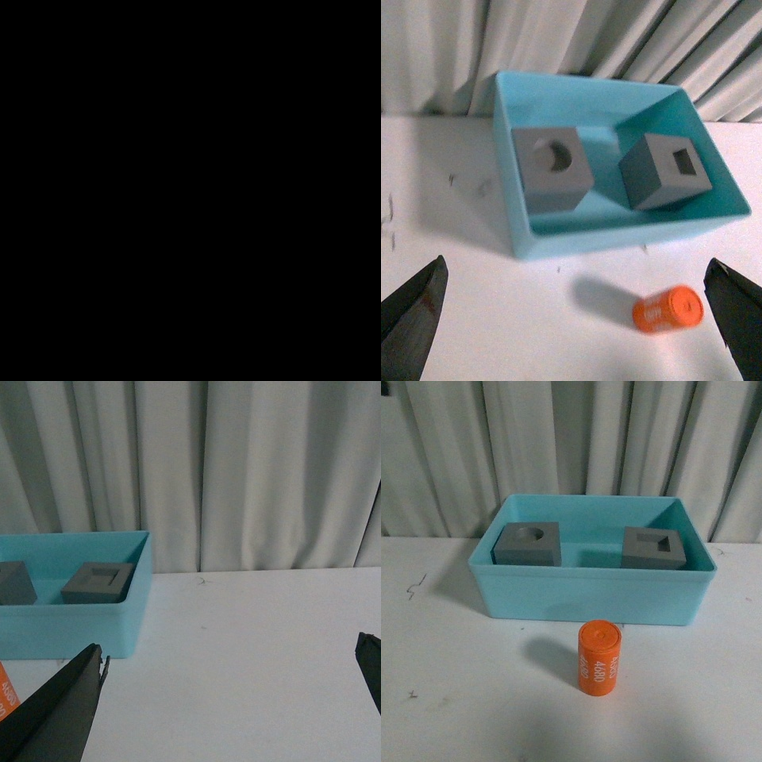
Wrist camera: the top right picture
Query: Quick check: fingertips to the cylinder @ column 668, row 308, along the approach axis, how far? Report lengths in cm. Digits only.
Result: 16.1
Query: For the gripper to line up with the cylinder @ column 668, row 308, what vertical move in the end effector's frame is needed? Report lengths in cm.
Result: down: 21.3
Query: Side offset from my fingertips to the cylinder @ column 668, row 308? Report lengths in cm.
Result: right: 13.3
